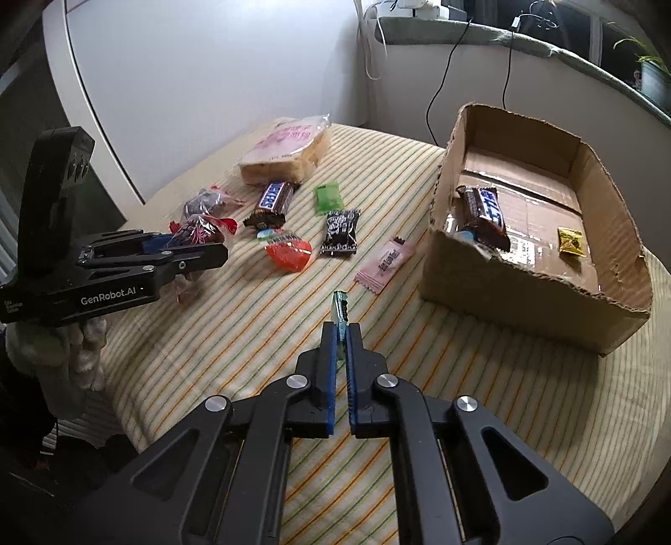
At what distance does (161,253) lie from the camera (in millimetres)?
135

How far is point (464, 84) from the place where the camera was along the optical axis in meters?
0.41

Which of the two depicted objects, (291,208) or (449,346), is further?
(291,208)

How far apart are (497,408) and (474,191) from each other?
16.7cm

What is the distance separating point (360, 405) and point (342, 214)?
0.17m

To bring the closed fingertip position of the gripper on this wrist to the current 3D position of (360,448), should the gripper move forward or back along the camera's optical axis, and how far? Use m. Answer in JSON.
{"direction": "back", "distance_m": 0.019}

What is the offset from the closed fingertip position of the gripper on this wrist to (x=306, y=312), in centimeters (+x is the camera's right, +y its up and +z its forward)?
(-2.1, 0.5, 3.8)

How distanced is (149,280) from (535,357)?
23.2 cm

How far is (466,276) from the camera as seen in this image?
0.409 ft

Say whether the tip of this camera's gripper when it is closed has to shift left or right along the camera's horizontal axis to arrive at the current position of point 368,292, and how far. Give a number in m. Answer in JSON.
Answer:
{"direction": "right", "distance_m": 0.020}

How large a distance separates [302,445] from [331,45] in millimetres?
688

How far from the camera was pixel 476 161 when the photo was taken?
9.86 inches

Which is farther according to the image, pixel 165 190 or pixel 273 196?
pixel 165 190

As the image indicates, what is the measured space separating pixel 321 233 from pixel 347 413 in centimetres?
14.3

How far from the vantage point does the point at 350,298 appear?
0.566ft

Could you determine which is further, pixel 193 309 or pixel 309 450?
pixel 193 309

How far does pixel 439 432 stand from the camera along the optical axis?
0.06 m

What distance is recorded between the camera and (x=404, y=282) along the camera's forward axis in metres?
0.17

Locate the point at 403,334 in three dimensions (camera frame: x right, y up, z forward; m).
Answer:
(0.040, -0.043, 0.151)

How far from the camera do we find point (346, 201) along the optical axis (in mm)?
238

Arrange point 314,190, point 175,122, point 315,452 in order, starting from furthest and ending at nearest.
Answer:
1. point 175,122
2. point 314,190
3. point 315,452

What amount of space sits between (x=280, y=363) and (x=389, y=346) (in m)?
0.07

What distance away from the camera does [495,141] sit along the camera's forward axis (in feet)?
0.84

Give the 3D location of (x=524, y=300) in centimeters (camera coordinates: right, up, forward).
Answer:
(9.9, -1.9, 11.0)

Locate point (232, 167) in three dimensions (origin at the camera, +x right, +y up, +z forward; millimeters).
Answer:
(-148, 137, 324)

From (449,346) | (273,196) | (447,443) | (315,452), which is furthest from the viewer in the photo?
(273,196)

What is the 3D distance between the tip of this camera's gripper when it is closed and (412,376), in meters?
0.05
